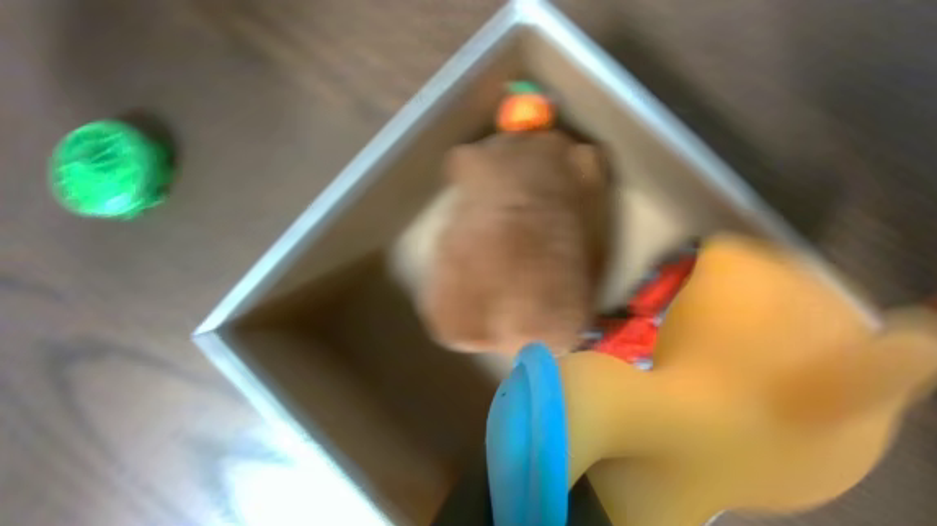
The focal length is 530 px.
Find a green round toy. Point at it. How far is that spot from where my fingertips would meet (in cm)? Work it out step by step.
Where the fingertips would meet: at (516, 486), depth ≈ 9.5 cm
Green round toy: at (110, 165), depth ≈ 28.8 cm
Forward = object depth − fingertip depth = 28.8 − 9.5 = 19.3 cm
Right of the fingertips ≈ -22.4 cm
Down from the fingertips ≈ -10.4 cm
Distance = √(forward² + right² + down²) = √(19.3² + (-22.4)² + (-10.4)²) = 31.3 cm
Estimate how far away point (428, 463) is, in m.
0.286
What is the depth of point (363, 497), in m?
0.203
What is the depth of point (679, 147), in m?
0.206
